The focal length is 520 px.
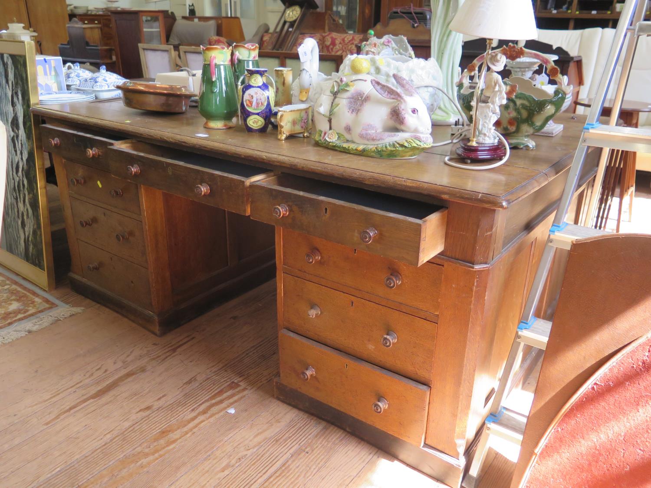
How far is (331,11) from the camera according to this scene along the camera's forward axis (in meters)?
6.00

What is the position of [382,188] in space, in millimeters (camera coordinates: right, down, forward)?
(119, -116, 1078)

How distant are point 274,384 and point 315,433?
0.67 ft

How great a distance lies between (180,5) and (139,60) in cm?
311

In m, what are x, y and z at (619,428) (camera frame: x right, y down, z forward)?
(0.47, 0.30, 0.83)

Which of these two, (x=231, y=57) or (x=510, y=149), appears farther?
(x=231, y=57)

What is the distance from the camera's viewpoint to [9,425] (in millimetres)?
1426

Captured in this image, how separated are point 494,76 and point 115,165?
1.04 meters

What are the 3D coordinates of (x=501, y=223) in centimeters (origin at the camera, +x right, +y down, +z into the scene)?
(35, -4, 103)

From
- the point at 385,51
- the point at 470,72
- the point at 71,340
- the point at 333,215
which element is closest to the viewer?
the point at 333,215

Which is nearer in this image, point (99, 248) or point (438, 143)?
point (438, 143)

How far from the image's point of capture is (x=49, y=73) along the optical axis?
6.77ft

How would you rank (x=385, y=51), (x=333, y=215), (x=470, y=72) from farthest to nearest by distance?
(x=385, y=51)
(x=470, y=72)
(x=333, y=215)

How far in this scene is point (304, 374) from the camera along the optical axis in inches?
54.0

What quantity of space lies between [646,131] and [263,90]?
36.3 inches

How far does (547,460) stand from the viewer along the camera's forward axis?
3.00ft

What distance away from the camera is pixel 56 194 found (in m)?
3.22

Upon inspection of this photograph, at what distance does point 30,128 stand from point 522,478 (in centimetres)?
193

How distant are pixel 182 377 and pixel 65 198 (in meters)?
0.85

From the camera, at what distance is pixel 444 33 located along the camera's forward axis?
158 cm

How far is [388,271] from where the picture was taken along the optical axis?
3.79 feet

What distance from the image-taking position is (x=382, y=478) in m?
1.27

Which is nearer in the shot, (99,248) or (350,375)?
(350,375)
